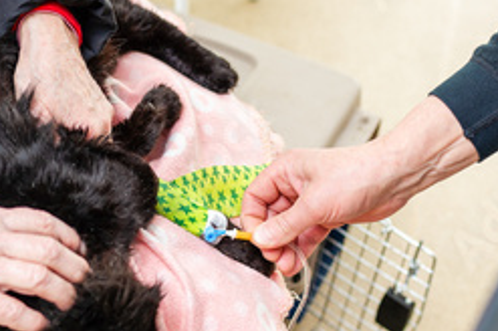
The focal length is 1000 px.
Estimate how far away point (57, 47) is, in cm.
83.3
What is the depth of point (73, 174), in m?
0.746
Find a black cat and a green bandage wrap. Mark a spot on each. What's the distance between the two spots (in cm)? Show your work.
Black cat: at (37, 168), depth ≈ 74.2 cm
Green bandage wrap: at (204, 194), depth ≈ 85.8 cm
Offset in the image plane ≈ 12.8 cm
Depth offset = 85.8 - 74.2 = 11.6 cm
Distance = √(offset in the image plane² + depth offset²) = √(12.8² + 11.6²) = 17.3 cm
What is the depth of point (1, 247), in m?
0.687
